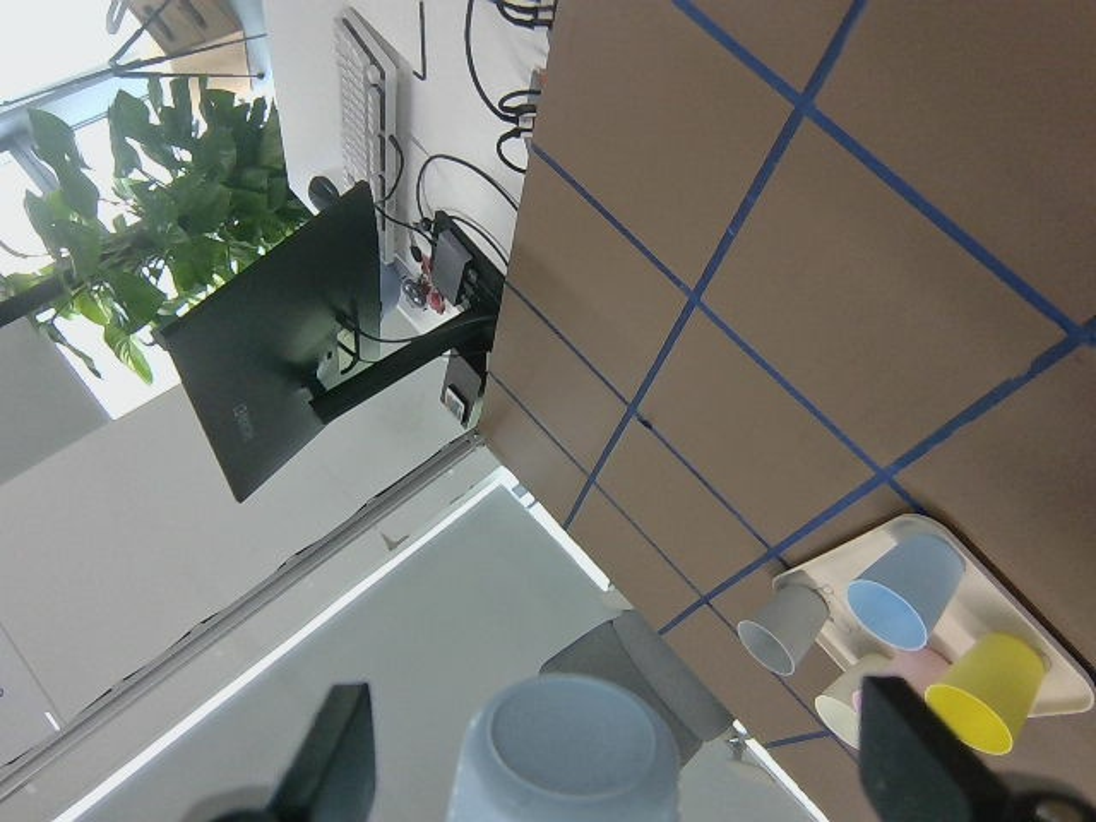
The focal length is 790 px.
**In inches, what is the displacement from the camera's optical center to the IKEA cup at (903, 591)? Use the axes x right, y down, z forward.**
(11.3, 6.1, 26.0)

